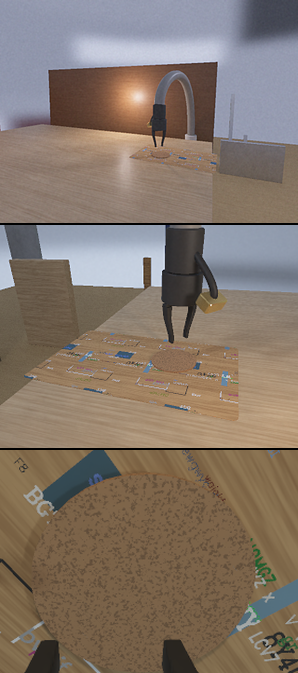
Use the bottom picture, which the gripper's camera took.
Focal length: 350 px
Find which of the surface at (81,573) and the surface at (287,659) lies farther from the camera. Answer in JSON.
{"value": "surface at (287,659)"}
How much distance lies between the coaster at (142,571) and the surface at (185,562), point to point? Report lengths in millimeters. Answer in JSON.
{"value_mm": 19}
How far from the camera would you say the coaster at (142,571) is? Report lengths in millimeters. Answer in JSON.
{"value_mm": 158}
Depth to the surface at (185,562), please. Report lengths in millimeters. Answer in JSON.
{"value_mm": 158}
